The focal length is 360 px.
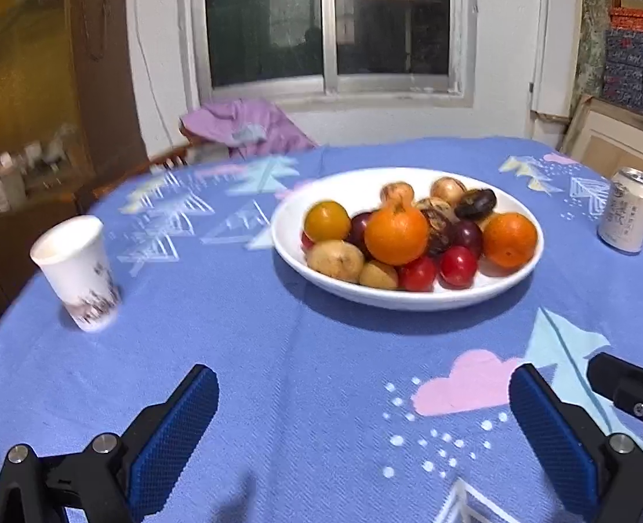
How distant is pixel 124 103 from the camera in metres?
1.132

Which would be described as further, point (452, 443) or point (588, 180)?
point (588, 180)

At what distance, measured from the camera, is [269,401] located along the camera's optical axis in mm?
210

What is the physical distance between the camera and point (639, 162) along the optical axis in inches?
33.75

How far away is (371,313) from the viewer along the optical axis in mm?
269

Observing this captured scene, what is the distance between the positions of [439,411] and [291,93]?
1.462m

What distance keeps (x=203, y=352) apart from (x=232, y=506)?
12.1 cm

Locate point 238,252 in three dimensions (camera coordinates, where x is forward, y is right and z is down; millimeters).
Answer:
(360, -86, -10)

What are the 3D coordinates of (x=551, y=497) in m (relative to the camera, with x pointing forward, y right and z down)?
(0.130, 0.119, 0.127)

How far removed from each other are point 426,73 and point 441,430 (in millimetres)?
1542

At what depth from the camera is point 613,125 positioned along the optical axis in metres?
0.982

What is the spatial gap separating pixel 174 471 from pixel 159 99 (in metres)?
1.510

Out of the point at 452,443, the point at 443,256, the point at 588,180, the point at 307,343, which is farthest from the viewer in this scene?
the point at 588,180

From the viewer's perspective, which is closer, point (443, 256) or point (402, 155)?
point (443, 256)

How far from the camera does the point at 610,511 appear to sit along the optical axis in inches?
1.30

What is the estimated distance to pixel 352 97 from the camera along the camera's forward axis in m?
1.332

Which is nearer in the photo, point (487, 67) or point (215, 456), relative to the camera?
point (215, 456)

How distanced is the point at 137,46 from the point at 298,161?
1137 mm

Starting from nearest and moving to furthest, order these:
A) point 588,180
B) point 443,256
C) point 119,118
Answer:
point 443,256
point 588,180
point 119,118

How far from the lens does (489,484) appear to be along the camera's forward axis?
0.483 feet

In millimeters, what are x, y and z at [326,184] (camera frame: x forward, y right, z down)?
(409, 5, -89)

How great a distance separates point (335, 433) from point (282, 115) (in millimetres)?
1073

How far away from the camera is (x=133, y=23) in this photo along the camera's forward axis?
103.9cm
